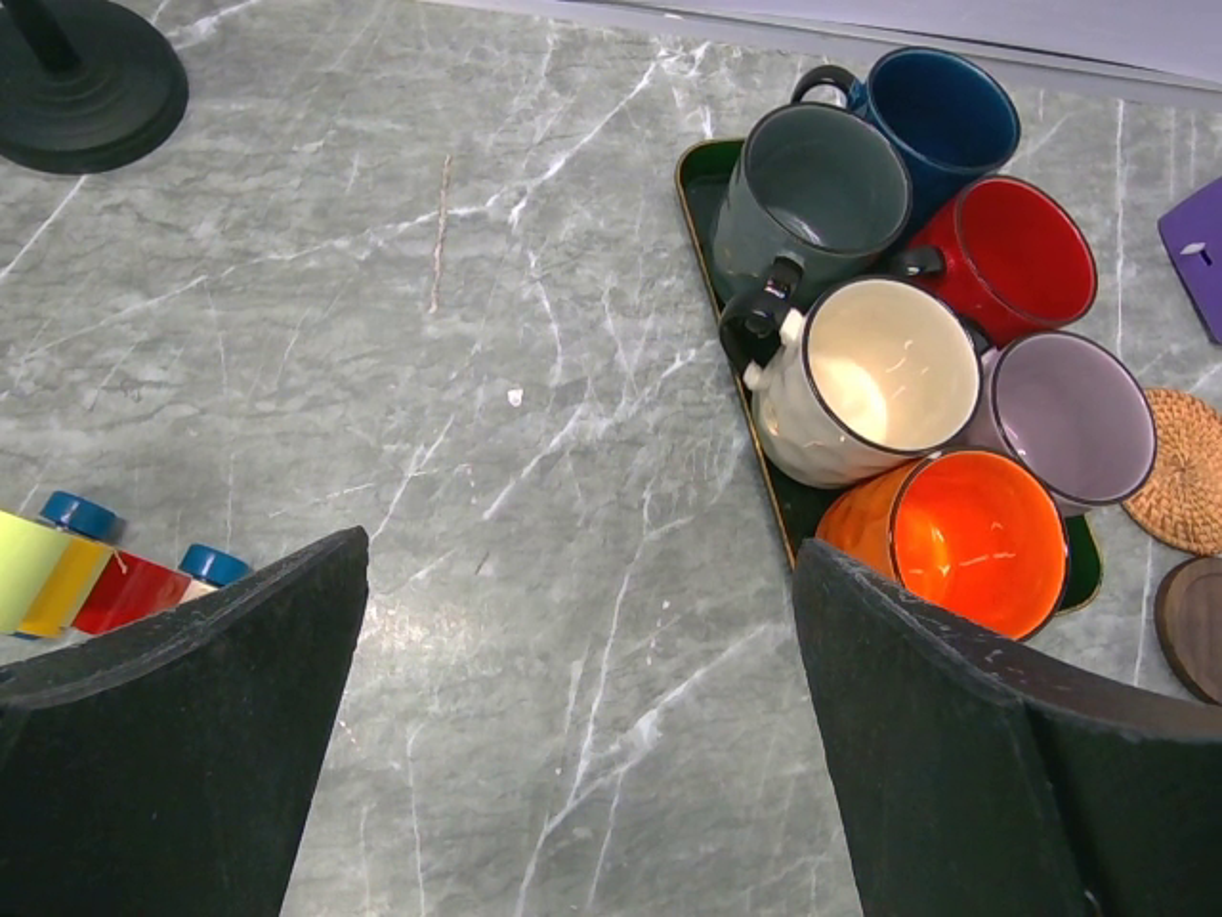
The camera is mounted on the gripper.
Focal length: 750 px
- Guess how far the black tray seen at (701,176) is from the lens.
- 46.0 cm
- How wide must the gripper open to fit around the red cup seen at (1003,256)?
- 9.1 cm
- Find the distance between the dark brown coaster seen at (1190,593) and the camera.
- 43.2 cm
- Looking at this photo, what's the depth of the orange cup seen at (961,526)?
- 38.2 cm
